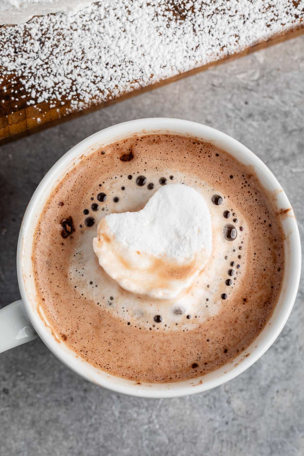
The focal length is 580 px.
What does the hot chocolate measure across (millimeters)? Approx. 83 millimetres.
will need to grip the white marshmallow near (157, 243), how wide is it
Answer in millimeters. Approx. 37 millimetres.
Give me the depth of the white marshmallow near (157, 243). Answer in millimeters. Approx. 181 millimetres.
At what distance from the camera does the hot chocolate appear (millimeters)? Approx. 190 millimetres.
